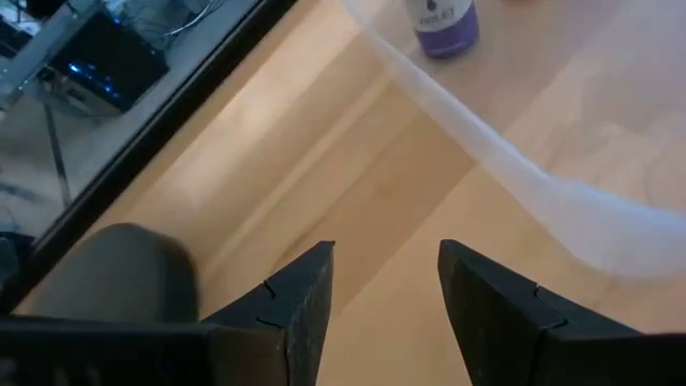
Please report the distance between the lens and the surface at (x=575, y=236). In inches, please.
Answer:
5.7 in.
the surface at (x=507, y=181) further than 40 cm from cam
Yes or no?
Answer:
No.
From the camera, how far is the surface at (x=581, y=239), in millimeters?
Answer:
144 mm.
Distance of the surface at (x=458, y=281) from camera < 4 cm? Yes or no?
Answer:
No.
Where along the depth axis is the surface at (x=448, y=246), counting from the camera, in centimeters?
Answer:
9.9 cm.
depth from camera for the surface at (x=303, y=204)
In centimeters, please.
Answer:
21.8 cm.
